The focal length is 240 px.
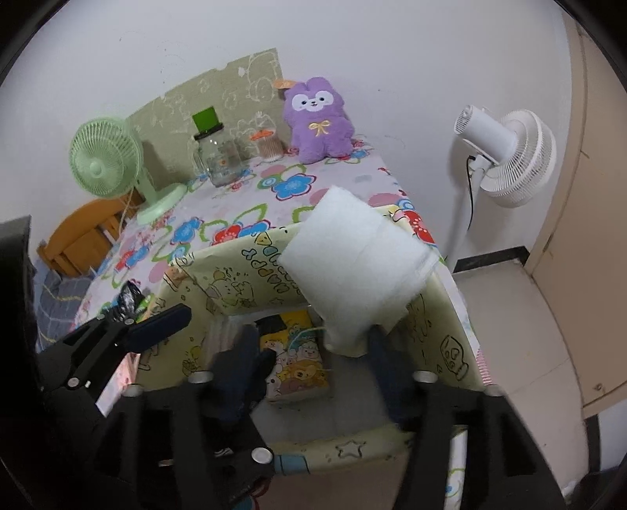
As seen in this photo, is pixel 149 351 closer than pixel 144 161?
Yes

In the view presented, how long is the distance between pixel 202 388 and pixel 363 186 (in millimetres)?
374

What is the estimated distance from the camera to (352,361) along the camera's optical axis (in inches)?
7.38

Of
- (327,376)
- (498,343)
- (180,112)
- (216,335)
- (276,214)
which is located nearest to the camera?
(327,376)

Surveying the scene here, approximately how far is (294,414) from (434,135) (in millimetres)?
736

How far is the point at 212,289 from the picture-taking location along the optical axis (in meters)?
0.209

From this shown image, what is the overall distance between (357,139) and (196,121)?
0.380m

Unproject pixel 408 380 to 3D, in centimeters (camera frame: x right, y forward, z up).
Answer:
(3.3, 7.1, -3.8)

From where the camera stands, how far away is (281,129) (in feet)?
1.814

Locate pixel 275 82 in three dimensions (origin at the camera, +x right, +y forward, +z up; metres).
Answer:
(-0.088, 0.455, 0.455)

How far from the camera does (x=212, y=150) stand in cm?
44.9

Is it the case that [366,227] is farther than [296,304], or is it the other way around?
[296,304]

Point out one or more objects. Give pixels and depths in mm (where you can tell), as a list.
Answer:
- cartoon-print book (298, 365): 173 mm
- roll (353, 263): 132 mm
- box (220, 271): 194 mm
- white floor fan (506, 157)

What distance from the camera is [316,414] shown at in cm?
16.6

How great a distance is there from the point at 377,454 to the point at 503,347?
108.5cm

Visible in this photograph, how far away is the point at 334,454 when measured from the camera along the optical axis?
0.076 metres

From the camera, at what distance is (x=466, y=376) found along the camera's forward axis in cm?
8.6

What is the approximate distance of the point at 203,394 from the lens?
0.070 meters
